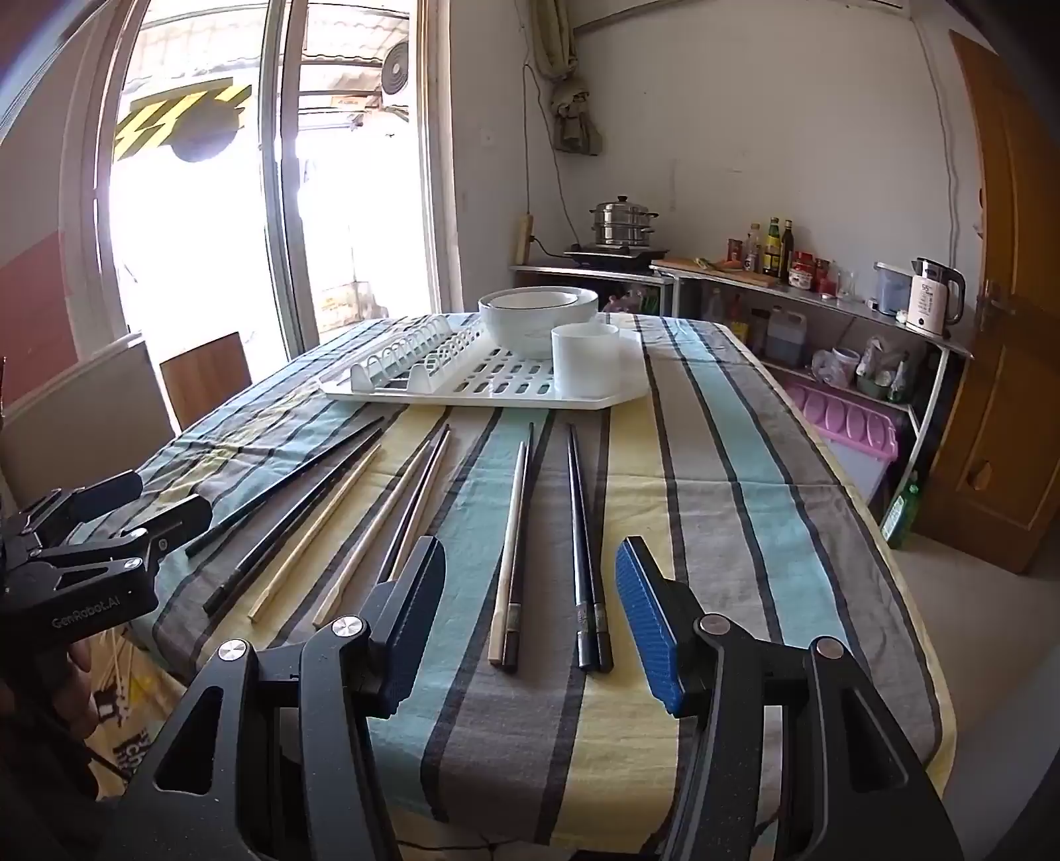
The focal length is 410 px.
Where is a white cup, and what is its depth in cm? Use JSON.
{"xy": [587, 369], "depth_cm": 37.9}
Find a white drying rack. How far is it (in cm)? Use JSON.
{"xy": [417, 354], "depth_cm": 55.2}
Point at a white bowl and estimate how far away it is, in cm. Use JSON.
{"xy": [521, 318], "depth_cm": 45.8}
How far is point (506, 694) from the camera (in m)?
0.158
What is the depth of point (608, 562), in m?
0.229
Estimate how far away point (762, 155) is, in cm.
116.6
